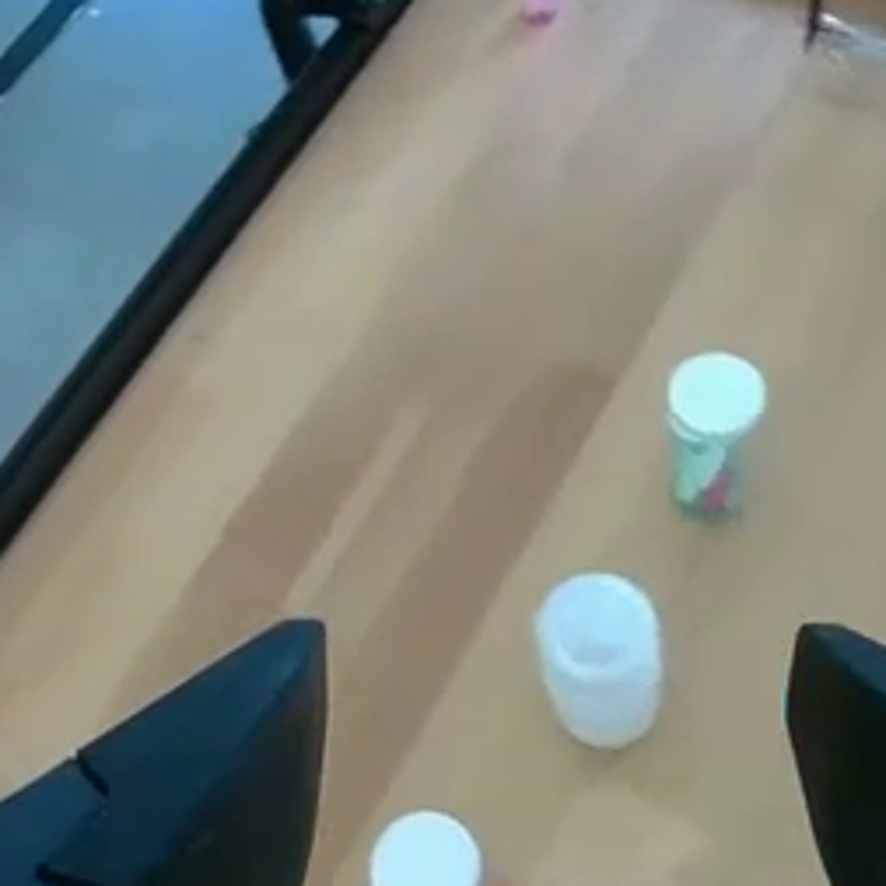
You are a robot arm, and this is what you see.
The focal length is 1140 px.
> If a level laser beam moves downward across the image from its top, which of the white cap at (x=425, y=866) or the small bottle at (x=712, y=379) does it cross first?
The small bottle.
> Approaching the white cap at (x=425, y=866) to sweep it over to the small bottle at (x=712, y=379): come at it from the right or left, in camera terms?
Left.
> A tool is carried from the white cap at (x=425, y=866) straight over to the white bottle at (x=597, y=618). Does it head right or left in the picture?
Right.
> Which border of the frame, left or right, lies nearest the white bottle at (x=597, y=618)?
Right.
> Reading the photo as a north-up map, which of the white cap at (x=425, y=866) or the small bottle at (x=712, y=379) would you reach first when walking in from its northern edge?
The small bottle.
